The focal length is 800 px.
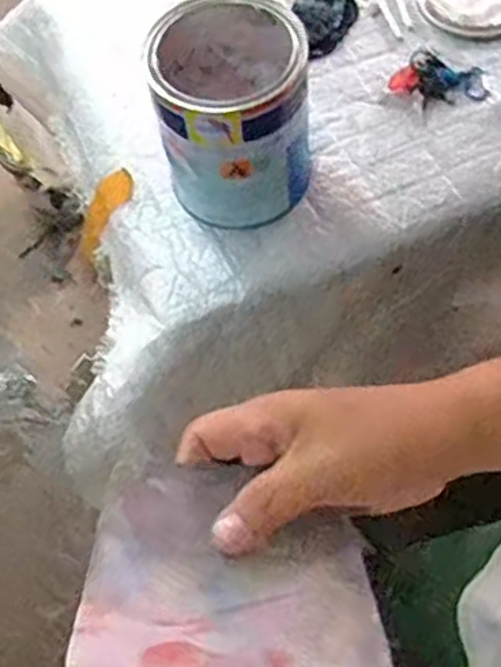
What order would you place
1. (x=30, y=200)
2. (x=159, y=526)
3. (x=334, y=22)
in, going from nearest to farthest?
(x=159, y=526) → (x=334, y=22) → (x=30, y=200)

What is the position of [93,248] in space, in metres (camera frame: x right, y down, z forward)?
(-0.210, -0.114, 1.053)

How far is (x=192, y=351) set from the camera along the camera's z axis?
35.21 inches

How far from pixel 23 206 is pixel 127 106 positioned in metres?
0.910

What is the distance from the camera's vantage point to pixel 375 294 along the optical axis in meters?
1.055

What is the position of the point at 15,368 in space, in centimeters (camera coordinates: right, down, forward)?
(-49.2, 7.0, 168.4)

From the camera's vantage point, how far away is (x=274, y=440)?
398 millimetres

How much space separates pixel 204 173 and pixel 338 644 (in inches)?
22.78

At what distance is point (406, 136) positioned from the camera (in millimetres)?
950

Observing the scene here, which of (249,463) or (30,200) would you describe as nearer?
(249,463)

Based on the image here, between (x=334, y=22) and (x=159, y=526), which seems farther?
(x=334, y=22)

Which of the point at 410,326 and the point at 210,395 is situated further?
the point at 410,326

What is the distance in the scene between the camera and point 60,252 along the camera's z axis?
1.807 metres

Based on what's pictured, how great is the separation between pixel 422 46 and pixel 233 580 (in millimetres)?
819

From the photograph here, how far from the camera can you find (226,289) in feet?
2.874

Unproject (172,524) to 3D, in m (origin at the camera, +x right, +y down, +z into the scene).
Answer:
(-0.037, 0.089, 0.389)

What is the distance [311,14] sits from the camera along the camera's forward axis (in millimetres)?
1020

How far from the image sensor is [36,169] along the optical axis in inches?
61.80

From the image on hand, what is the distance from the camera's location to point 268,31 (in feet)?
2.701

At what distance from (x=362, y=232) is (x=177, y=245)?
213 millimetres

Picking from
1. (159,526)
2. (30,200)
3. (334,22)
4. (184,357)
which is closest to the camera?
(159,526)

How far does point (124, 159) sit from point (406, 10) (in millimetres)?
441

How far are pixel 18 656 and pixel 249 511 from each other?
123.6 cm
